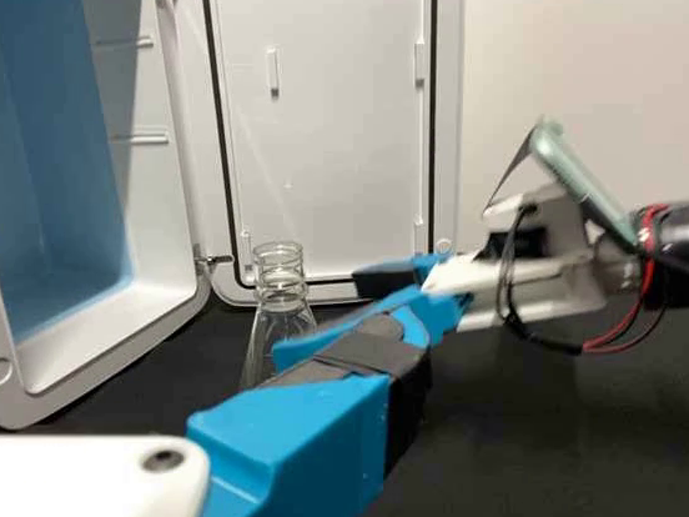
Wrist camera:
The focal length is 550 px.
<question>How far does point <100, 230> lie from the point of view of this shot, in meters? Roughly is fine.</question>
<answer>0.60 meters.</answer>
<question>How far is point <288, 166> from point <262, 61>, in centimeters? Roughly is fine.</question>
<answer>10 centimeters.</answer>
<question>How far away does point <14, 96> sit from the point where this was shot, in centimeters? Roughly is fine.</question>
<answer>59 centimeters.</answer>
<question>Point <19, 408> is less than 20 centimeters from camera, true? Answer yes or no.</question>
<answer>No.</answer>
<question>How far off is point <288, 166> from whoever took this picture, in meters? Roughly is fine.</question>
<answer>0.56 meters.</answer>
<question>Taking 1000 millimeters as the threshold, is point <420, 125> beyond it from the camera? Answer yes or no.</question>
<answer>No.</answer>
